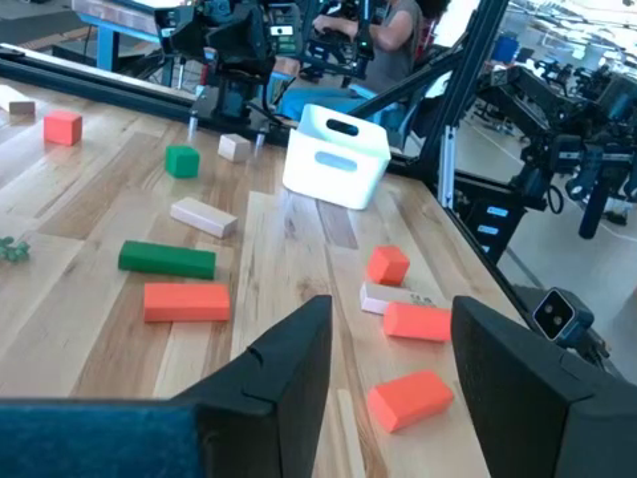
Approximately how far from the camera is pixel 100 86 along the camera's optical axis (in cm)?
69.9

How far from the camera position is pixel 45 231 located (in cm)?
38.4

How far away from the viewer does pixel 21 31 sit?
146.87 inches

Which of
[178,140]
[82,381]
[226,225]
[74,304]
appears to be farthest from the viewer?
[178,140]

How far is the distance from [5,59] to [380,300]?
2.239ft

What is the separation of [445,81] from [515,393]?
2.525 ft

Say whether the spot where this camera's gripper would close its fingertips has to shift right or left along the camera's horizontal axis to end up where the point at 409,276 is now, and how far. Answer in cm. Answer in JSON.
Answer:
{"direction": "right", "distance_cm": 8.3}

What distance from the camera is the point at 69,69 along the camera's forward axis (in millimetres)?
729

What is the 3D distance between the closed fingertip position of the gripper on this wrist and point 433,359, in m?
0.283

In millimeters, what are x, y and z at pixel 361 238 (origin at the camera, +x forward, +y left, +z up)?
(527, -54, 1)

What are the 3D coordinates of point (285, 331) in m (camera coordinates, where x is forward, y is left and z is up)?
(0.083, 0.006, -0.018)

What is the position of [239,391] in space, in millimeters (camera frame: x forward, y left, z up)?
(62, 11, -22)

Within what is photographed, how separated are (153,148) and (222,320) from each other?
13.37 inches

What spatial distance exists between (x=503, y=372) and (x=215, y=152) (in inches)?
24.20

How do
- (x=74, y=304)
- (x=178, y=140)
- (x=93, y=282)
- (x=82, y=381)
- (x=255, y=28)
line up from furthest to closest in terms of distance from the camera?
(x=178, y=140) → (x=255, y=28) → (x=93, y=282) → (x=74, y=304) → (x=82, y=381)

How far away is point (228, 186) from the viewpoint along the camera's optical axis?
55.4 centimetres

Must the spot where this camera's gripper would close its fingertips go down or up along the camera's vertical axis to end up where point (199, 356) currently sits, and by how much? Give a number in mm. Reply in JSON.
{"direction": "down", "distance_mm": 62}

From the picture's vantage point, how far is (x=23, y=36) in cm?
361.3

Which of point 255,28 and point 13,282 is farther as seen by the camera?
point 255,28

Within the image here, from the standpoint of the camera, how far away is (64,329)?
300 mm

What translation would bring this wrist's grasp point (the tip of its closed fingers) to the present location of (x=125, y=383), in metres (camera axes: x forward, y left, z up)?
(0.168, 0.139, -0.069)

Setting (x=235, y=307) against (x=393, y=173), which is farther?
(x=393, y=173)

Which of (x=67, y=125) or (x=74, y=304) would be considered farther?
(x=67, y=125)

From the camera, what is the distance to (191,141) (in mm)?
652

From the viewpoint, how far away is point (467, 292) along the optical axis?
48.0 centimetres

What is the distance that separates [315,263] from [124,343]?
0.201 meters

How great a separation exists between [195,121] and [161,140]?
0.098 meters
